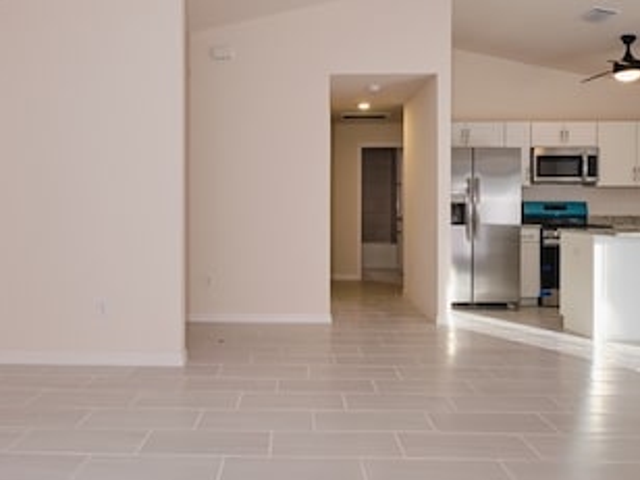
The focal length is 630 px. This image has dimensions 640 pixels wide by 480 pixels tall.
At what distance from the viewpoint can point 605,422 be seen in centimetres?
321

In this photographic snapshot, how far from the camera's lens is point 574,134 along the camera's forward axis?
737 centimetres

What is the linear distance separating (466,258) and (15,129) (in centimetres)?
469

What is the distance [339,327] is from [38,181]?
2.85 meters

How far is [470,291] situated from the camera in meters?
6.90

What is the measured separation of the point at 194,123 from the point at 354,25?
1762 mm

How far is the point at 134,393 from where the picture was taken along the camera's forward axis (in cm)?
357

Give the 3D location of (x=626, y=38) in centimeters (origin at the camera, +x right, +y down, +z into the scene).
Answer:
(308, -204, 637)

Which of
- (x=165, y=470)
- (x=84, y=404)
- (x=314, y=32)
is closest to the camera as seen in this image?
(x=165, y=470)

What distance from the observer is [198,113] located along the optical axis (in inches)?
229

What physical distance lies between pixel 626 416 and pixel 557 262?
4.01 meters

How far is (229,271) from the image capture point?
19.3ft

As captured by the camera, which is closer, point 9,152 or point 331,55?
point 9,152

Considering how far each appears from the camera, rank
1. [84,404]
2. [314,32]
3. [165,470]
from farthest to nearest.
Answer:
[314,32] > [84,404] > [165,470]

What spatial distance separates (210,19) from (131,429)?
388cm

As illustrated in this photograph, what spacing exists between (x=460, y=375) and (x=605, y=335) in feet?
5.68

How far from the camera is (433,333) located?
214 inches

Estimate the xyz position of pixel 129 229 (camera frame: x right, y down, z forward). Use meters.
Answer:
(-1.30, -0.08, 4.19)

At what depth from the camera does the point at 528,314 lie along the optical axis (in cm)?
654

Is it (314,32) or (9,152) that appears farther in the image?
(314,32)

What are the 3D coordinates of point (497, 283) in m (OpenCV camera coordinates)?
(1.91, 0.46, 6.91)

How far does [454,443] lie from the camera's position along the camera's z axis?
289 cm
